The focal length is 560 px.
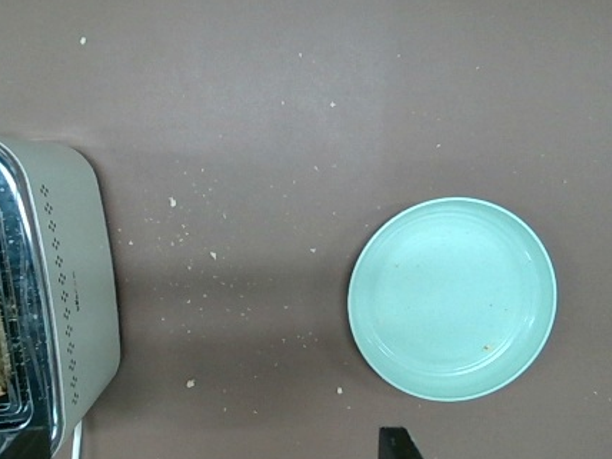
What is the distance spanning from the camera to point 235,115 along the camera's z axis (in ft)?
1.75

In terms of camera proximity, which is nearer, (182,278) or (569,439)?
(182,278)

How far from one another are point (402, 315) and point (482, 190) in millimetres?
144

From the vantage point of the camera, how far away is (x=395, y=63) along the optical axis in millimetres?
538

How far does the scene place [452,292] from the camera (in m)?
0.56

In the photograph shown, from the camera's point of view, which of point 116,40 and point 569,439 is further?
point 569,439

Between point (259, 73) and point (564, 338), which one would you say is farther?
point (564, 338)

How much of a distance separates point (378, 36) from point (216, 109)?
0.553 ft

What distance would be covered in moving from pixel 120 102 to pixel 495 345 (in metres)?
0.44

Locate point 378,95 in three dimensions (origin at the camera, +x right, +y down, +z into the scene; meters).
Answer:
(0.068, -0.129, 0.540)

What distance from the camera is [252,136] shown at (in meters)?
0.54

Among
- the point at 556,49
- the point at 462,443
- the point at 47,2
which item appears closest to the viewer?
the point at 47,2

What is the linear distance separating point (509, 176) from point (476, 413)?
0.24 meters

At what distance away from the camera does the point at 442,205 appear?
0.54 meters

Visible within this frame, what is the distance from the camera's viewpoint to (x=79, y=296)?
16.61 inches

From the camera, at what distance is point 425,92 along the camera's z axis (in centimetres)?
54.3

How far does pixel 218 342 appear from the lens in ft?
1.82

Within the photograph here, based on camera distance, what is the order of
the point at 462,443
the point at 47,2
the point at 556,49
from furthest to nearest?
1. the point at 462,443
2. the point at 556,49
3. the point at 47,2

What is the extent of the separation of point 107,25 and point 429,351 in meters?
0.45

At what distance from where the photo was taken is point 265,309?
1.818 ft

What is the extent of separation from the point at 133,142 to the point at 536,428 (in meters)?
0.50

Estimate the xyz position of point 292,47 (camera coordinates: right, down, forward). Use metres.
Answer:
(-0.014, -0.173, 0.530)

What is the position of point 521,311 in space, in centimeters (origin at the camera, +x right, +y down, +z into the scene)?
(21.0, 8.0, 56.5)
